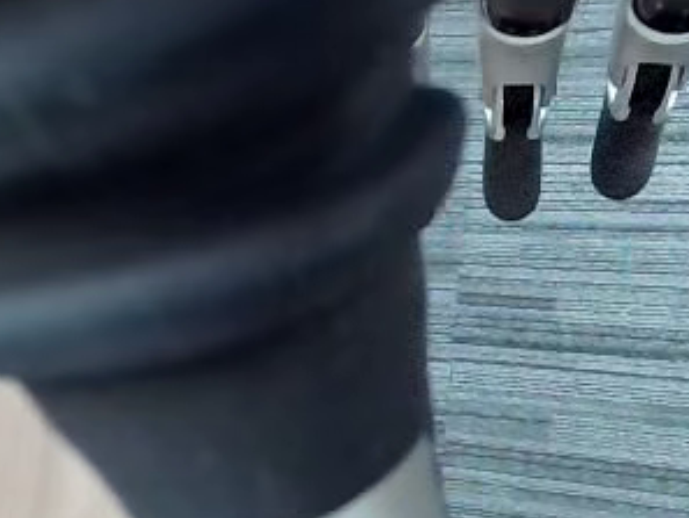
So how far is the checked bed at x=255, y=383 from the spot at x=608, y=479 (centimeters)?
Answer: Not in view.
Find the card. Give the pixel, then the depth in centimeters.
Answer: Not in this picture.
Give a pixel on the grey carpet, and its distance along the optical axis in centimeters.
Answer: x=676, y=391, 53.5 centimetres
